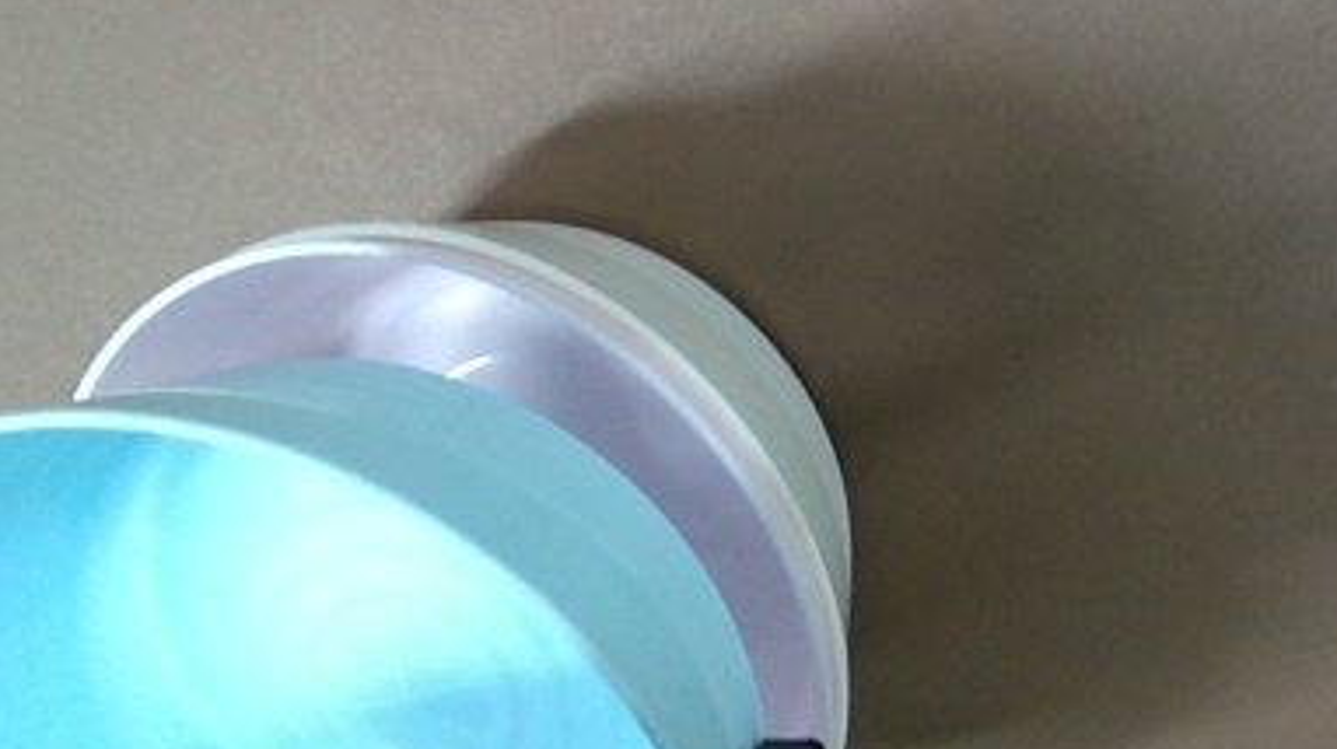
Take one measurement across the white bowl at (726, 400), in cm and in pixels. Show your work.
Real span ≈ 10.4 cm
Edges: (228, 257), (850, 563)
Span in pixels = sqrt((850 - 228)^2 + (563 - 257)^2) = 693 px
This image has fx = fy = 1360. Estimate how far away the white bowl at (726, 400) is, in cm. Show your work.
Distance from the camera = focal length * real span / span in pixels = 1360 * 10.4 / 693 = 20.4 cm
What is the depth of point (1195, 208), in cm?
18.3
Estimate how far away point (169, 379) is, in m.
0.206
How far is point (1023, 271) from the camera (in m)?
0.192
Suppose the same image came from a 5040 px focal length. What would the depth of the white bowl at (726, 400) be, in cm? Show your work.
Distance from the camera = focal length * real span / span in pixels = 5040 * 10.4 / 693 = 75.6 cm
